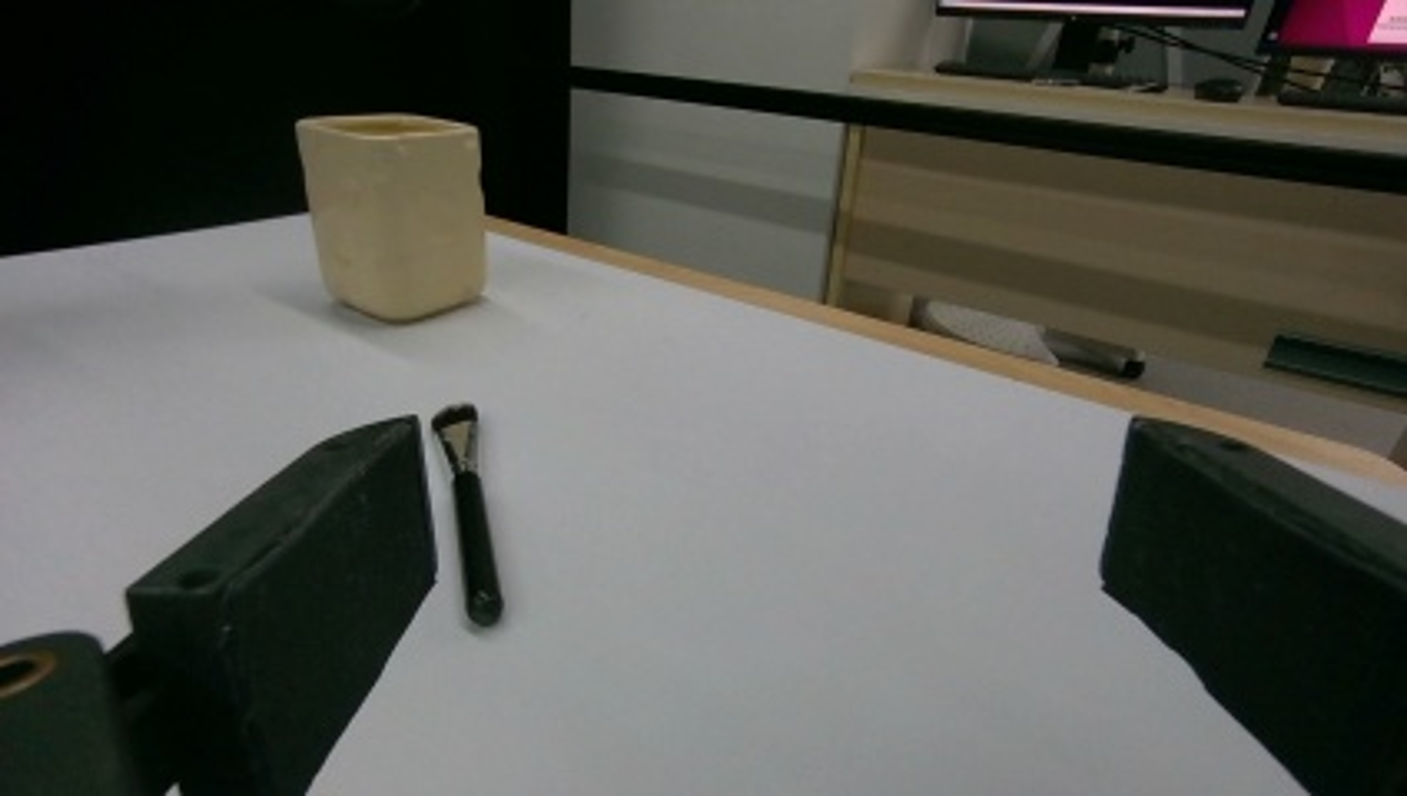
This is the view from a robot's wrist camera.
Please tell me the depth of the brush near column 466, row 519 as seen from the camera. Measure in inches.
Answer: 10.1 inches
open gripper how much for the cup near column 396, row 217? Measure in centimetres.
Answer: 9.6 centimetres
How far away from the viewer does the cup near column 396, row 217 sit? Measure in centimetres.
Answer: 40.3 centimetres
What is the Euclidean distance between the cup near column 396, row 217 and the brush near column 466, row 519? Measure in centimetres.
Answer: 22.4 centimetres
